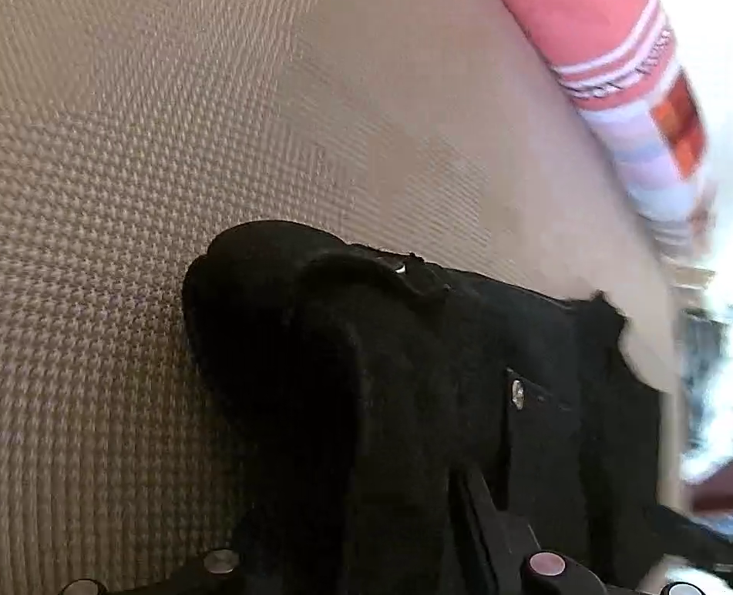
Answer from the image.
From where the picture was taken, the pants at (396, 412) is about 3 inches away.
Of the spot at (118, 549) and the spot at (378, 4), the one in front from the camera's view is the spot at (118, 549).
The 3D distance between the pants at (396, 412) and the spot at (378, 4) comes to 9 inches.
The nearer to the camera, of the spot at (539, 308) and the spot at (367, 269), is the spot at (367, 269).
